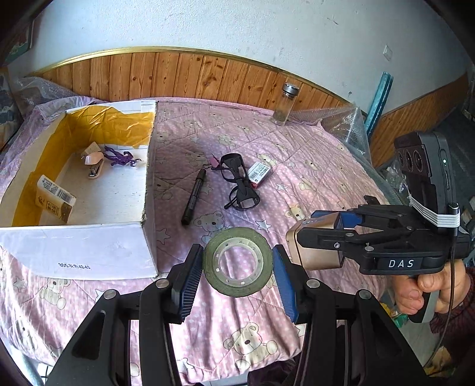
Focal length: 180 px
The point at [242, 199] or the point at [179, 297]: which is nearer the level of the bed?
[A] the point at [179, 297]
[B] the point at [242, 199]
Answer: [B]
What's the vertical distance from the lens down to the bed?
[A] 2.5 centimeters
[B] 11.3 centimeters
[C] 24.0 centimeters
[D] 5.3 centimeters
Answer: [C]
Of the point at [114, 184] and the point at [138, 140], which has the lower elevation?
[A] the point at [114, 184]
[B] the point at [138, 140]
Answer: [A]
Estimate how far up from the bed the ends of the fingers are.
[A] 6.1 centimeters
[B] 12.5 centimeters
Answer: [B]
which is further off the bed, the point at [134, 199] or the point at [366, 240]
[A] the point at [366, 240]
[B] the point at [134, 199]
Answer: [A]
